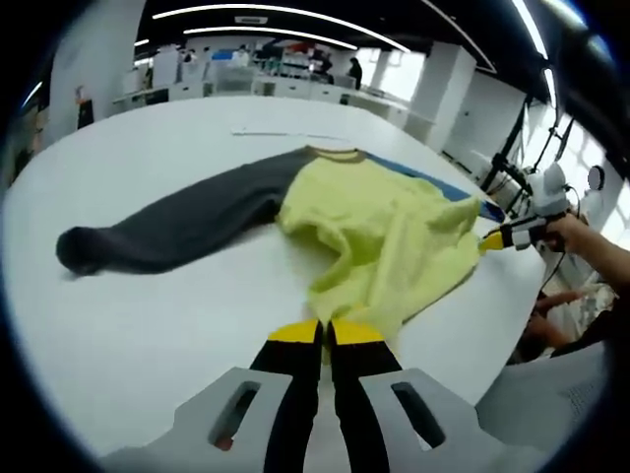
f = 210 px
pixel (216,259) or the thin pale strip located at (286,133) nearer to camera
pixel (216,259)
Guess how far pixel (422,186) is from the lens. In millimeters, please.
approximately 365 mm
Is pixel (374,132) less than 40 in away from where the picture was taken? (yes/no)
yes
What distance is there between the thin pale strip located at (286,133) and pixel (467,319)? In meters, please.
approximately 0.500 m
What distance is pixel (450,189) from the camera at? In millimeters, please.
approximately 443 mm
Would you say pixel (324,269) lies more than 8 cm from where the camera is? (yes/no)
yes
